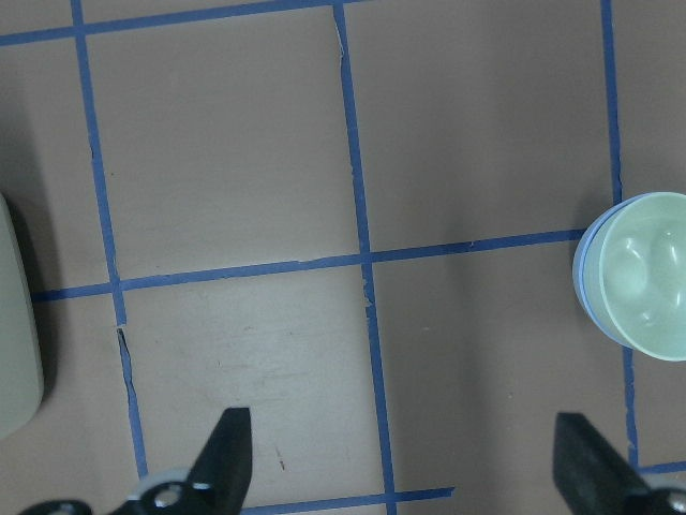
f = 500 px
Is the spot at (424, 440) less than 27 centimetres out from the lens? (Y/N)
N

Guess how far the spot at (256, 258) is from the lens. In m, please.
roughly 0.477 metres

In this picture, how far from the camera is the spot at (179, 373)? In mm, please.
roughly 488 millimetres

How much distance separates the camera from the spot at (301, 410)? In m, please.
roughly 0.488 metres

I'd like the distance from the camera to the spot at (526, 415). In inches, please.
roughly 19.1 inches

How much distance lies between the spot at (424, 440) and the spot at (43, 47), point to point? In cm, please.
roughly 52.1 centimetres

